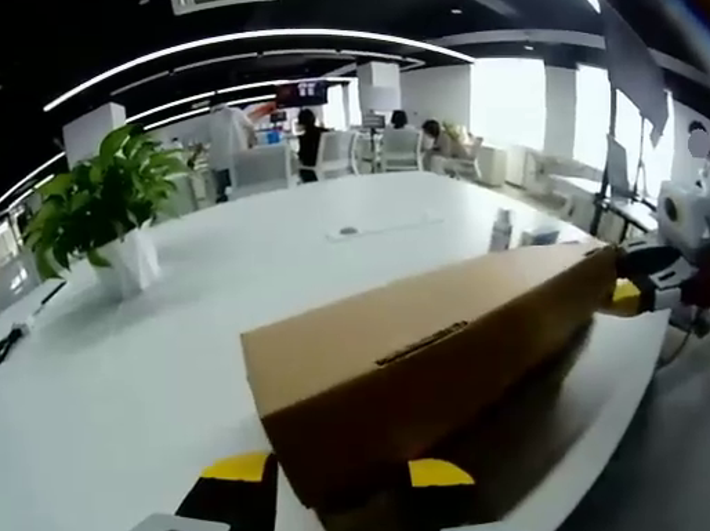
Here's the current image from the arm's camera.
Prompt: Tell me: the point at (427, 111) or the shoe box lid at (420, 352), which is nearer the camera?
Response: The shoe box lid at (420, 352)

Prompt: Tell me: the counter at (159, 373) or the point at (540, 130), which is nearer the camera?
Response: The counter at (159, 373)

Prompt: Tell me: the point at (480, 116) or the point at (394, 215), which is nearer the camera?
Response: The point at (394, 215)

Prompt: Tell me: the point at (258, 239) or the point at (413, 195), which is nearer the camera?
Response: The point at (258, 239)

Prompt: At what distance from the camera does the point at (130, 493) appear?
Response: About 14.6 cm

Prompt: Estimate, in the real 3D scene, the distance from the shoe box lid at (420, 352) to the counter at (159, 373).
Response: About 34.8 cm

